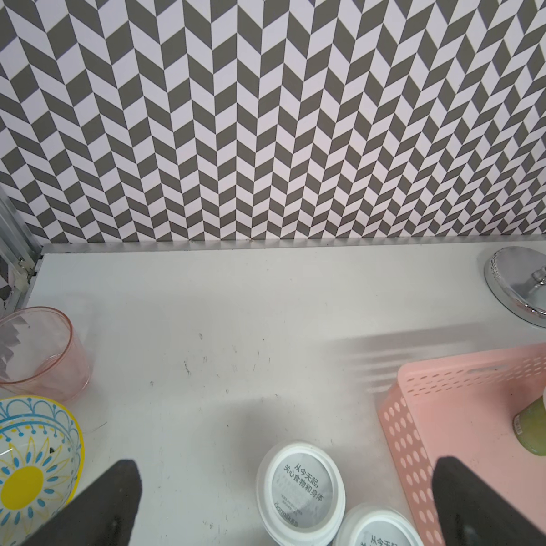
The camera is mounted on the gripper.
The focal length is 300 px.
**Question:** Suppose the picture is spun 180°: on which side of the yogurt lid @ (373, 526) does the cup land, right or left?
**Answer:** Right.

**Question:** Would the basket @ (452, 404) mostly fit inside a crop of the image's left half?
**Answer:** No.

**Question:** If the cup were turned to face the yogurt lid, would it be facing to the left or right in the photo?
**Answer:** Right.

